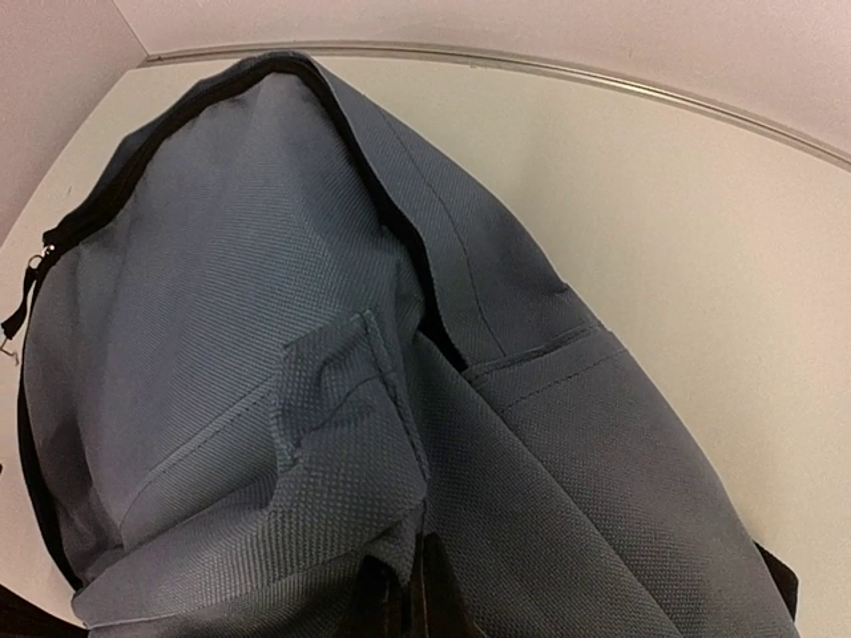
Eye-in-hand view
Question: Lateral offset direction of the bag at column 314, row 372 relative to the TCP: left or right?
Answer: For the bag at column 314, row 372, it's left.

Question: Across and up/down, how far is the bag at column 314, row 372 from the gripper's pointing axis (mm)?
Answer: It's 25 mm to the left and 33 mm up in the gripper's frame.

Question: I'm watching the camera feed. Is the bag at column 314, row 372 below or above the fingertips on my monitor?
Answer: The bag at column 314, row 372 appears above the fingertips in the photo.

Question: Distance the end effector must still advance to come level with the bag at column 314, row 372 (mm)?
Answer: Around 22 mm to go.

